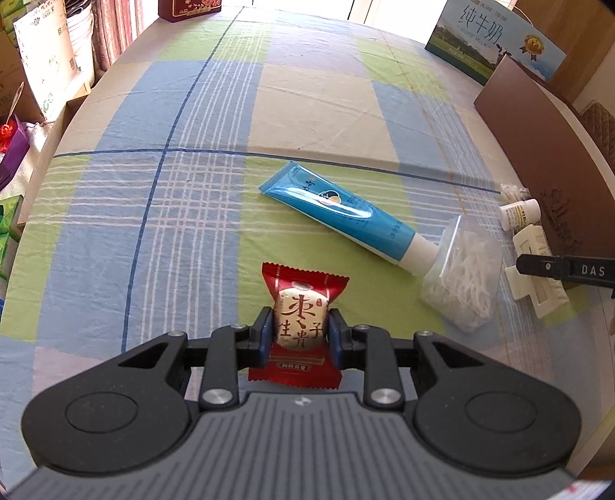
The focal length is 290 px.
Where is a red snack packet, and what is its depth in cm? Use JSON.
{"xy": [300, 360], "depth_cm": 14.3}
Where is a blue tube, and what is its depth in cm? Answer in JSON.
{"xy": [295, 186], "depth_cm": 22.3}
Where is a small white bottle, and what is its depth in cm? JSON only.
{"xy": [515, 215], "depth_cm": 24.2}
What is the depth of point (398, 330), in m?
0.19
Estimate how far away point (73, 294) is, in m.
0.15
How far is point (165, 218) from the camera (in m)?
0.19
